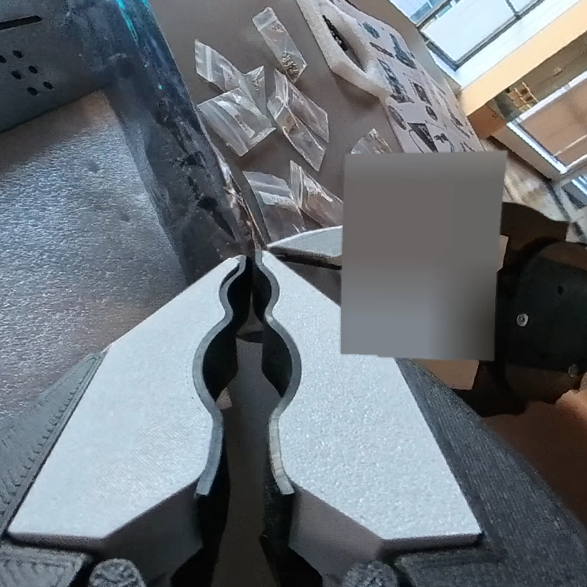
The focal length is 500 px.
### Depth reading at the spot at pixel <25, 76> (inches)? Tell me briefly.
It's roughly 7.7 inches from the lens.

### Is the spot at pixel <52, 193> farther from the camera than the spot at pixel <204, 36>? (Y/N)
N

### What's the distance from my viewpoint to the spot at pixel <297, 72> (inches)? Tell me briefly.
Estimated at 17.3 inches.

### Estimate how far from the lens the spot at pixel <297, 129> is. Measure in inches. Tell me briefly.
About 15.4 inches from the camera.

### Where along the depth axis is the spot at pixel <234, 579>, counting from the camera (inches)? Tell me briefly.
6.9 inches from the camera.

